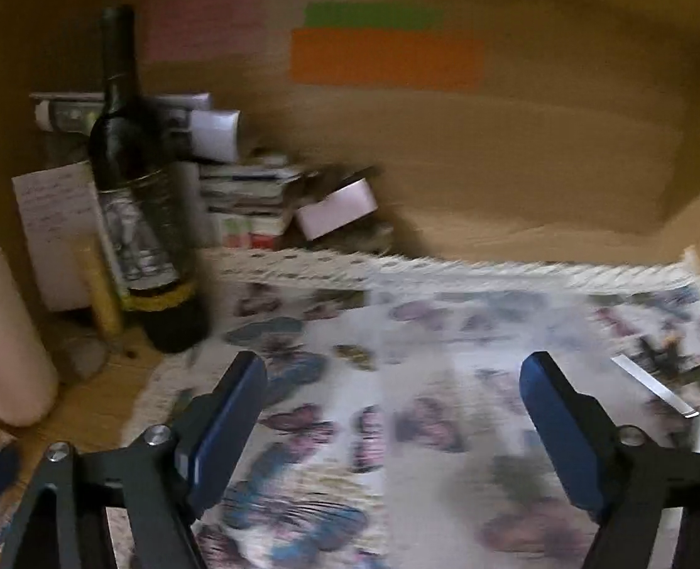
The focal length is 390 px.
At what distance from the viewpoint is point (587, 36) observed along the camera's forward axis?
1.023 feet

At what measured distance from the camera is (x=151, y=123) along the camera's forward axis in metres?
0.251

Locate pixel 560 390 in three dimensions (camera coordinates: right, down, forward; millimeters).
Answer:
(54, 29, 88)

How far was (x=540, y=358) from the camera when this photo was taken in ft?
0.341

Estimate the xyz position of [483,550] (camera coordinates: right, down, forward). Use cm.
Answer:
(7.4, 16.2, 18.1)

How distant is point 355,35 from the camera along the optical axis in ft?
1.128

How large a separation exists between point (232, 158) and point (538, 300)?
0.344 metres

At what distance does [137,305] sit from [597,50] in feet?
1.820

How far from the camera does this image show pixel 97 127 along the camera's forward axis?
22.6 cm

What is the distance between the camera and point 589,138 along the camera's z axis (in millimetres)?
384

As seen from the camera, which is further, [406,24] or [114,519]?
[406,24]

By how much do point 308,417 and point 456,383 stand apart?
121 mm

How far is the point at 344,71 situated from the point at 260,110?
10.3 cm

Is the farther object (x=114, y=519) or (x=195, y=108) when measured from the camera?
(x=195, y=108)

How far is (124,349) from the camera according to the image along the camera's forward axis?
1.080 ft

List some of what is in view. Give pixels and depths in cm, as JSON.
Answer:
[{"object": "yellow candle", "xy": [100, 288], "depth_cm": 31.9}, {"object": "cloth", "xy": [406, 452], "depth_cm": 24.6}, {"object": "dark wine bottle", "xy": [141, 188], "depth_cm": 25.0}]

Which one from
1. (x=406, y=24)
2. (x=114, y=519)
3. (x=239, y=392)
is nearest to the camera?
(x=239, y=392)

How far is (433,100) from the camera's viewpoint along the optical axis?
0.380m
